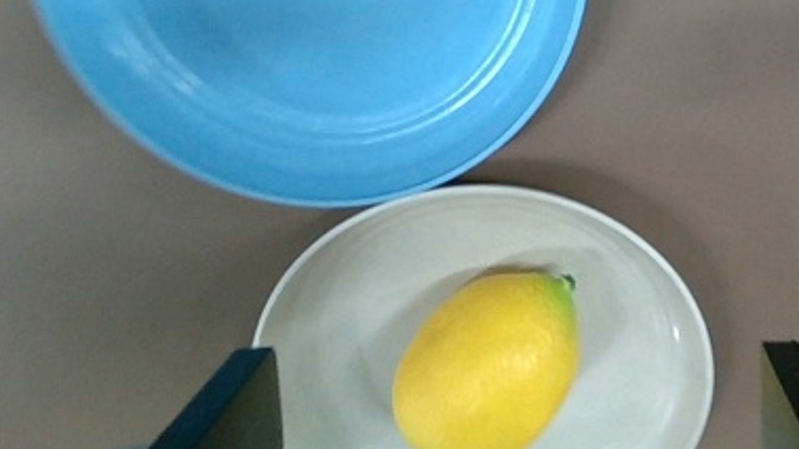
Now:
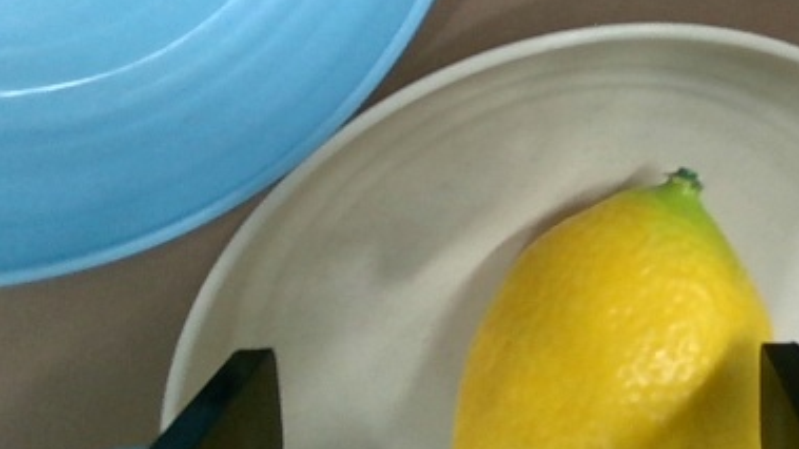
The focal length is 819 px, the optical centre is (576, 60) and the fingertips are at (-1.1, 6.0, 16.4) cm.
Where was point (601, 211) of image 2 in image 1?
[521, 279]
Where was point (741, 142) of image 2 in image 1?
[609, 271]
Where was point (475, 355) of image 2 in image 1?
[432, 318]
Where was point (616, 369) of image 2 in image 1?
[494, 353]
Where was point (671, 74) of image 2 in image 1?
[585, 226]
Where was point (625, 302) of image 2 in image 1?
[511, 326]
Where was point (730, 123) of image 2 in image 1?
[608, 260]
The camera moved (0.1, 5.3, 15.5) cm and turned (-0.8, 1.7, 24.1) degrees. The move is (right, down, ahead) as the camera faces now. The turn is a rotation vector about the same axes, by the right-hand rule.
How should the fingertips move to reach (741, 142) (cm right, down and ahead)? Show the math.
In image 1: (609, 271)
Lens distortion: small
Without the rotation = (609, 271) rotated by (0.8, -1.7, -24.1) degrees = (666, 232)
Disparity in y = 232 - 142 = 90 px
Pixels from centre = 232 - 60 = 172 px
Depth = (focal length * move down - pixels from centre * move ahead) / disparity = (819 * 5.3 - 172 * 15.5) / 90 = (4340.7 - 2666) / 90 = 1674.7 / 90 = 18.6 cm
Right of the camera = (x - centre x) * depth / focal length = (741 - 576) * 18.6 / 819 = 3.7 cm
Down from the camera = (y - centre y) * depth / focal length = (142 - 60) * 18.6 / 819 = 1.9 cm
Offset = (right, down, depth) - fingertips = (3.7, 1.9, 18.6) - (-1.1, 6.0, 16.4) = (4.8, -4.1, 2.2) cm
Would closing now pinch that exact spot? no
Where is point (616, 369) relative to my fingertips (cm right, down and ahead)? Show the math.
In image 1: (494, 353)
Lens distortion: small, but the parallax is too slight for a reliable depth
Estimated depth: about 14.5 cm
Right of the camera = (x - centre x) * depth / focal length = (616 - 576) * 14.5 / 819 = 0.7 cm
Down from the camera = (y - centre y) * depth / focal length = (369 - 60) * 14.5 / 819 = 5.5 cm
Offset = (right, down, depth) - fingertips = (0.7, 5.5, 14.5) - (-1.1, 6.0, 16.4) = (1.8, -0.5, -1.9) cm
Would closing now pinch that exact spot? yes
